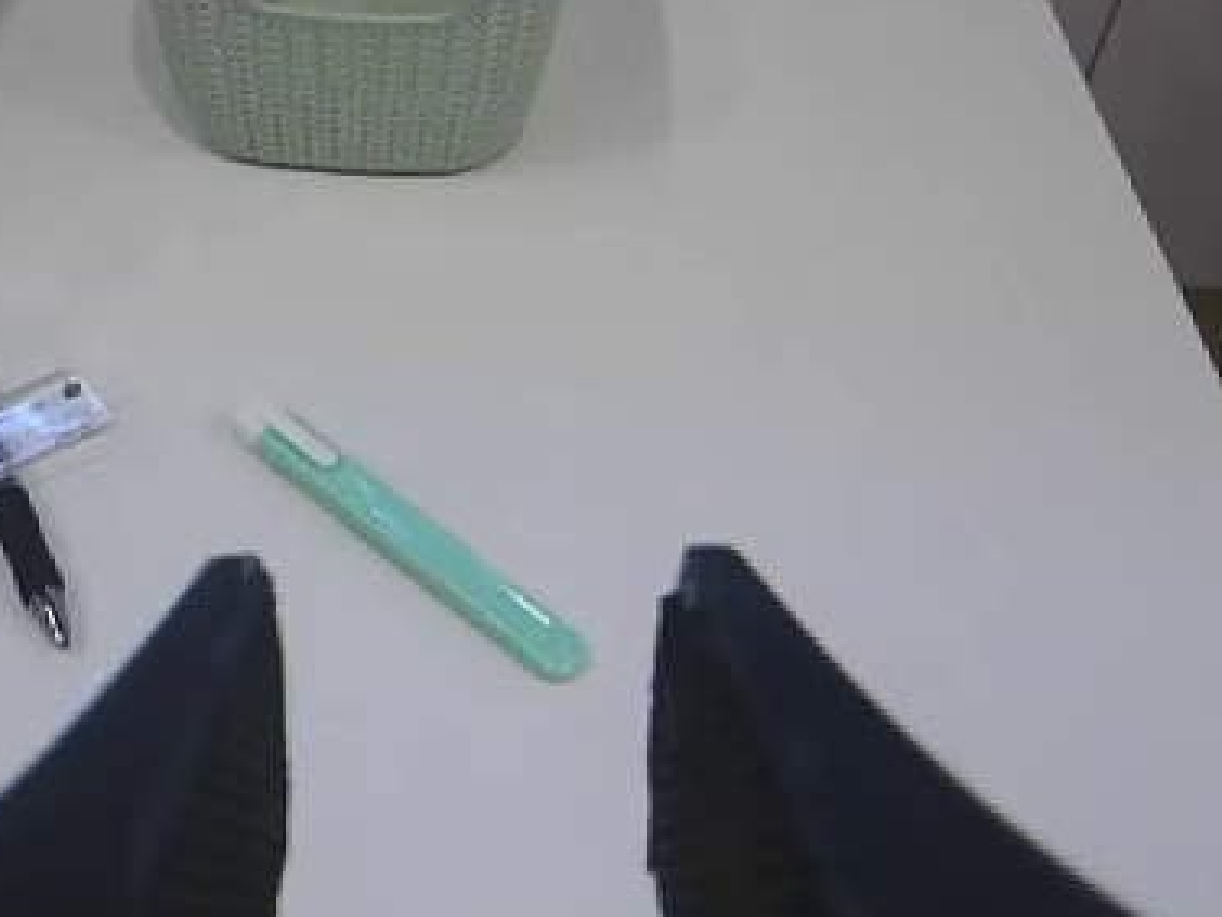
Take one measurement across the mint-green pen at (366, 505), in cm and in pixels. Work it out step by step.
Actual span ≈ 12.7 cm
Endpoints: (244, 411), (581, 672)
Apparent span = √((581 − 244)² + (672 − 411)²) = 426 px
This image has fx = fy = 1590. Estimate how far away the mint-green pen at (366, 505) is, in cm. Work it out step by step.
Distance from the camera = focal length × actual span / apparent span = 1590 × 12.7 / 426 = 47.4 cm
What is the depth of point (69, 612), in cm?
43.2
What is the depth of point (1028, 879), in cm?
7.6
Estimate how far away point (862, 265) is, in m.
0.567
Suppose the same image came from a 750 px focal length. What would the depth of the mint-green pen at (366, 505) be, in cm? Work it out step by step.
Distance from the camera = focal length × actual span / apparent span = 750 × 12.7 / 426 = 22.4 cm
